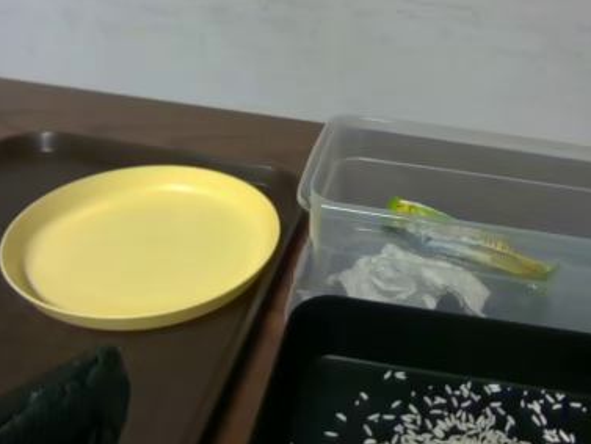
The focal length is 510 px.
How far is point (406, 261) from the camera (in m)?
0.323
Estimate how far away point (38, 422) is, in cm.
7.2
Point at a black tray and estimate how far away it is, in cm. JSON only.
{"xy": [356, 338], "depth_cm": 30.5}
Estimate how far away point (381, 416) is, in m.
0.279
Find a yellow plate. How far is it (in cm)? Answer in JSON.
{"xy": [140, 247], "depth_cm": 37.6}
